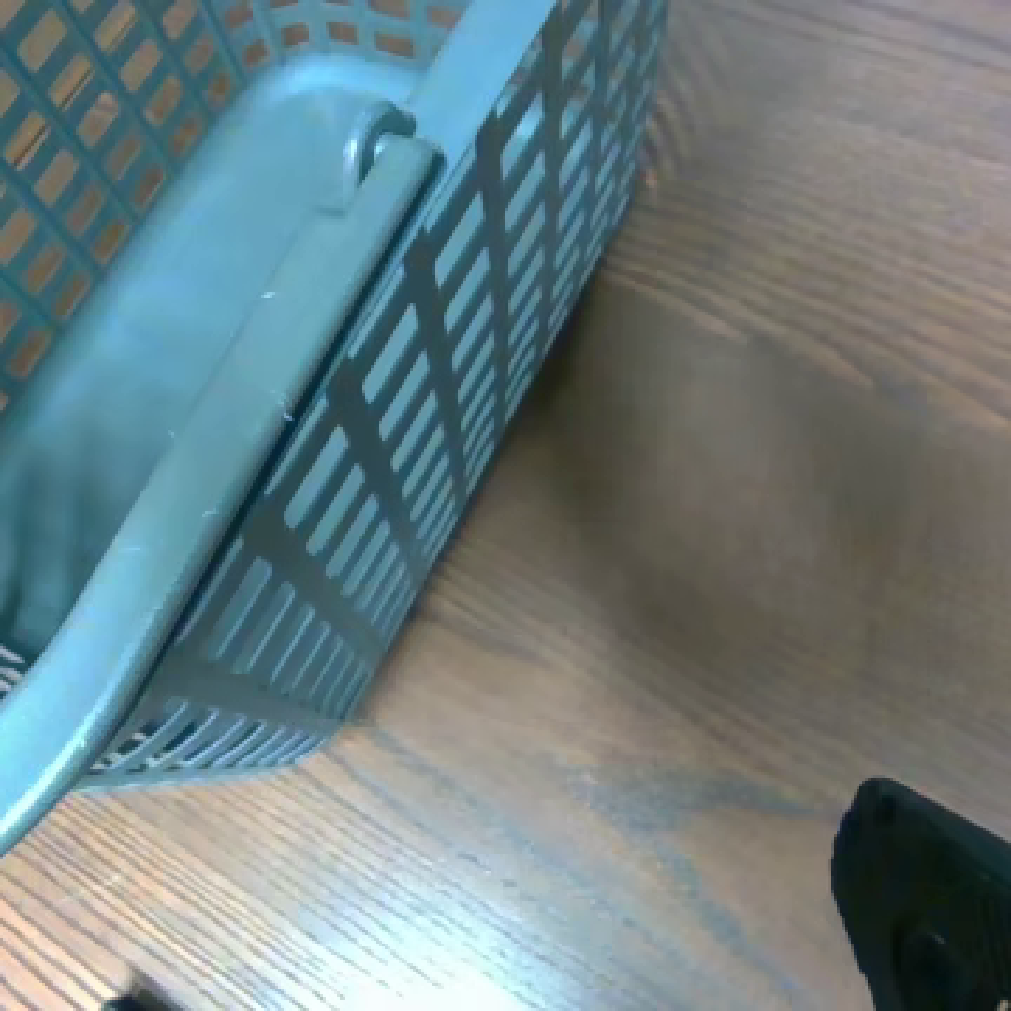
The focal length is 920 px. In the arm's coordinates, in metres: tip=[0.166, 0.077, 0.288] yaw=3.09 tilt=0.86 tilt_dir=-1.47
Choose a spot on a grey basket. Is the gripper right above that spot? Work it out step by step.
Grey basket: at (29, 304)
Going straight down, the gripper lands at: (524, 871)
Error right in the image ≈ -0.223 m
Error up in the image ≈ 0.255 m
Image right, in the arm's axes = (cos(yaw), sin(yaw)) = (cos(3.09), sin(3.09)) = (-0.999, 0.052)
Image up, in the arm's axes = (-sin(yaw), cos(yaw)) = (-0.052, -0.999)
Move = error right · image right + error up · image up = -0.223 · (-0.999, 0.052) + 0.255 · (-0.052, -0.999) = (0.210, -0.266) m
Target = tip + move = (0.166, 0.077) + (0.210, -0.266) = (0.376, -0.189) m
Length of the move = √(0.210² + (-0.266)²) = 0.339 m
Lined up (within 0.02 m)? 0.339 ≥ 0.02, so no
